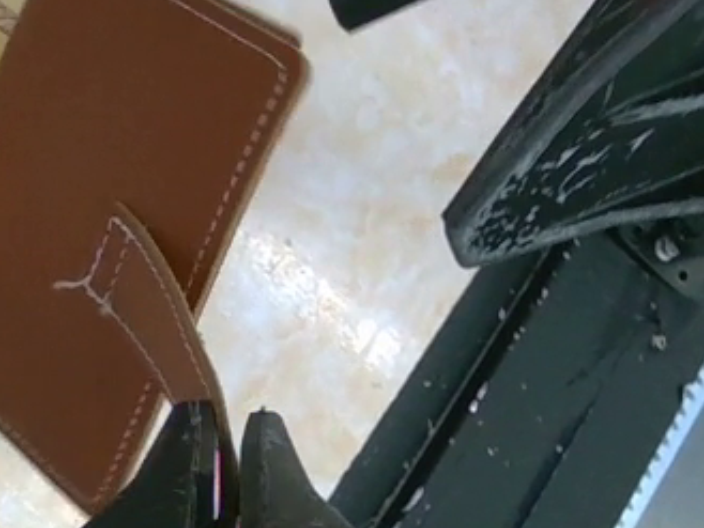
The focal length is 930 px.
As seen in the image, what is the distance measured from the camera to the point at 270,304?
0.447 metres

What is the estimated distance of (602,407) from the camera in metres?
0.531

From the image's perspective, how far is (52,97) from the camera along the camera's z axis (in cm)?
18.3

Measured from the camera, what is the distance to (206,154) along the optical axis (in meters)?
0.169

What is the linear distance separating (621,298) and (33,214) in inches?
16.47

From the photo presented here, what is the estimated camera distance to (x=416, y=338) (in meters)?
0.484

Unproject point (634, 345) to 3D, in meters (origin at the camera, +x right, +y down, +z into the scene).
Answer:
(0.156, 0.047, 0.543)

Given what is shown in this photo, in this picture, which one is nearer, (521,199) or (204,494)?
(204,494)

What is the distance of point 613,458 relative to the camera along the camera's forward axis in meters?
0.532

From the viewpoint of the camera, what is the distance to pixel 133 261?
0.566ft

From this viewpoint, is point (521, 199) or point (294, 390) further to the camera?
point (294, 390)

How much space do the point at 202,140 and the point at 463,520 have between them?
36.6 cm

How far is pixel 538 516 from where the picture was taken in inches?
19.92

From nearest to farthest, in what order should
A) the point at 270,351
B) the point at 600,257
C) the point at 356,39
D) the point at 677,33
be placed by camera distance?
the point at 677,33 → the point at 270,351 → the point at 356,39 → the point at 600,257

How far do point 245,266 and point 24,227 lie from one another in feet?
0.841

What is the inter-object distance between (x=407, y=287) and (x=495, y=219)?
0.318 meters

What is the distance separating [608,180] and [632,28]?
30 millimetres

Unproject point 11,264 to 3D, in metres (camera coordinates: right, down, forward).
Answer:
(-0.072, 0.000, 0.188)

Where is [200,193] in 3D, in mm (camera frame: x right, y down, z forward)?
(-28, -13, 169)

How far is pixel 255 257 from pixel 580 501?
0.229 m

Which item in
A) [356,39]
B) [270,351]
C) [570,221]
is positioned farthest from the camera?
[356,39]

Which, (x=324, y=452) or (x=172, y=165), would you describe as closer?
(x=172, y=165)

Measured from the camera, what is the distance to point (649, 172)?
16.6cm
